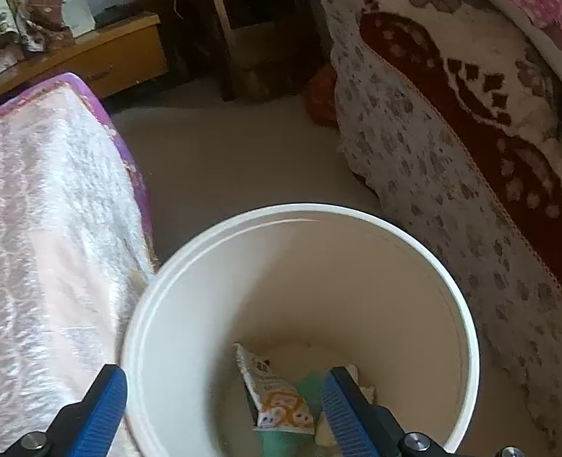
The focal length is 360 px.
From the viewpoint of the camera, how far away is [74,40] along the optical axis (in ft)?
3.63

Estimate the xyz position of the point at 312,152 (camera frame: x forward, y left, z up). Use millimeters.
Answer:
(1023, -96, 222)

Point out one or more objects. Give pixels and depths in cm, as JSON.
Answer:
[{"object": "white bucket", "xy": [155, 284], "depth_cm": 27.2}, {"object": "patterned cover", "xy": [475, 145], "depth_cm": 41.1}, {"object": "snack wrapper", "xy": [278, 399], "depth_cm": 37.0}]

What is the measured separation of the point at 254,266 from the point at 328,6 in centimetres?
57.4

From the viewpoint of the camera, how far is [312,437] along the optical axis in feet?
1.18

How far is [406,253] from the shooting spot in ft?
0.95

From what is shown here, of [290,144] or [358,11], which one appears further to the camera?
[290,144]

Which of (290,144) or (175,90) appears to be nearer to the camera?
(290,144)

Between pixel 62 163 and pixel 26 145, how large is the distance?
93mm

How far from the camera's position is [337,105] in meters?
0.83

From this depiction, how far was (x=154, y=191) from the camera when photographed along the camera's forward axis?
97.5 centimetres

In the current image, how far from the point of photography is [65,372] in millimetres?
149

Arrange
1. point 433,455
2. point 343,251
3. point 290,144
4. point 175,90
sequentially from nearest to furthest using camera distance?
point 433,455
point 343,251
point 290,144
point 175,90

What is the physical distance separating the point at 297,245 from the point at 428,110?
0.33 meters

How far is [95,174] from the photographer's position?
0.39m

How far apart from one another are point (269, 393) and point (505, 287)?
0.37m

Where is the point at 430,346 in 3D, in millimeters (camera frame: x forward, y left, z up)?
(279, -134, -97)

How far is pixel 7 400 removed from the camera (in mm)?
125
